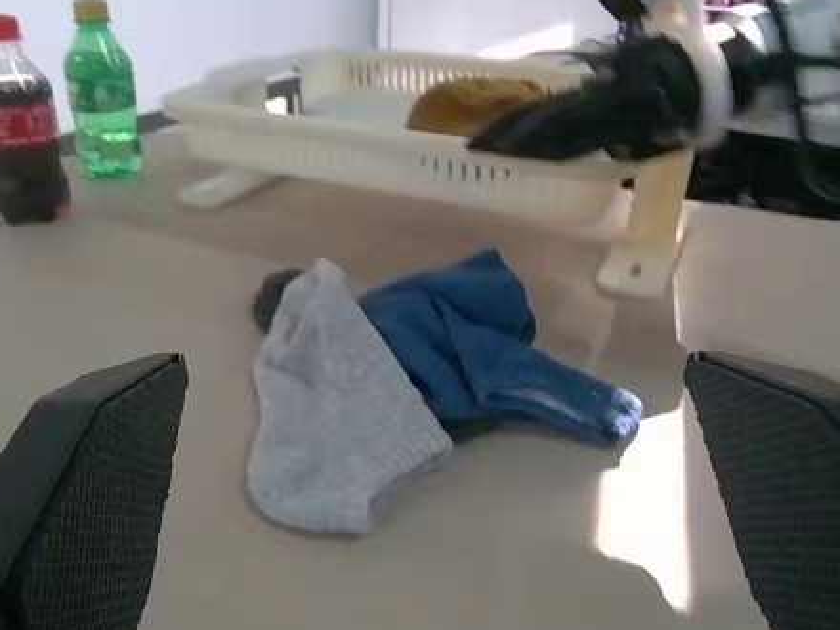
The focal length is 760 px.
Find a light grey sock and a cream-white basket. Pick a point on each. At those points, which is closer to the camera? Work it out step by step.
Light grey sock: pixel (348, 428), depth ≈ 34.8 cm
Cream-white basket: pixel (348, 136), depth ≈ 51.0 cm
Comparison: 34.8 < 51.0
Answer: light grey sock
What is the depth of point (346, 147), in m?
0.517
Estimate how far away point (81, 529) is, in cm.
6.9
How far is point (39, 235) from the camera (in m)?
0.609
